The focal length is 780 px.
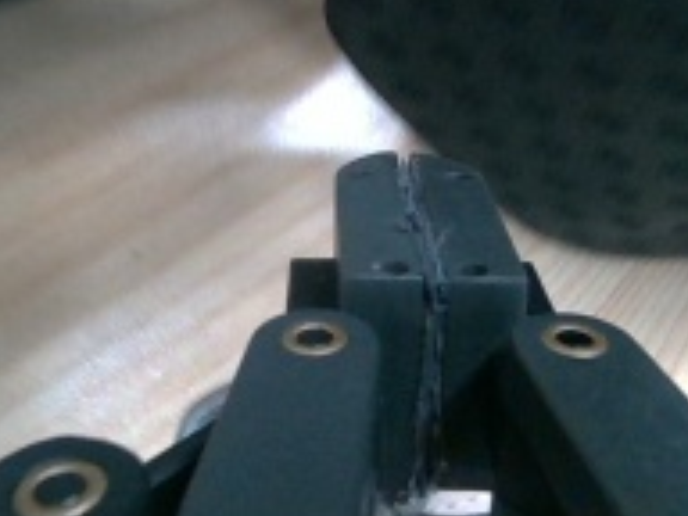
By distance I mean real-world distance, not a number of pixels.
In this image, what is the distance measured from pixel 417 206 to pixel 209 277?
0.066 meters

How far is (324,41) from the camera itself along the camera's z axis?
0.183 meters

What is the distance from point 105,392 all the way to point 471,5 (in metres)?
0.094

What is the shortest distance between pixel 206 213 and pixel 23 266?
0.037m

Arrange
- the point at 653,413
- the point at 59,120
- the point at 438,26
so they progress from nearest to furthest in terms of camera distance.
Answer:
the point at 653,413 → the point at 438,26 → the point at 59,120

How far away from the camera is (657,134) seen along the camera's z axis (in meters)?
0.136

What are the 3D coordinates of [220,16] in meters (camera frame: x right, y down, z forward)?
(-0.028, -0.055, 0.174)

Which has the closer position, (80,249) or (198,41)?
(80,249)

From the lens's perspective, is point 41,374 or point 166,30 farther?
point 166,30

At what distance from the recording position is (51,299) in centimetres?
14.4

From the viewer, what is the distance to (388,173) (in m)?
0.117

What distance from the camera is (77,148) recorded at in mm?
154

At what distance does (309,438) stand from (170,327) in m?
0.092

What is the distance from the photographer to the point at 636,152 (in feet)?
0.468

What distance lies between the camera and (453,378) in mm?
88

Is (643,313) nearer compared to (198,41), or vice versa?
(198,41)

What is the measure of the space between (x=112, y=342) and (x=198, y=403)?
2.0 cm

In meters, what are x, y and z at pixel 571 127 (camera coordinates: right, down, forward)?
(0.042, -0.024, 0.143)

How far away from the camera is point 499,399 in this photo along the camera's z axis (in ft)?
0.281

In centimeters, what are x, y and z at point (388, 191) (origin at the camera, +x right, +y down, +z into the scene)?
(0.6, -0.9, 10.9)

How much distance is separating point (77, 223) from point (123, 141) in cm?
2.0

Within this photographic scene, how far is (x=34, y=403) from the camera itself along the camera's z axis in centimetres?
13.9

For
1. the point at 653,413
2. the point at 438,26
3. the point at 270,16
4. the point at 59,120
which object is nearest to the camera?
the point at 653,413
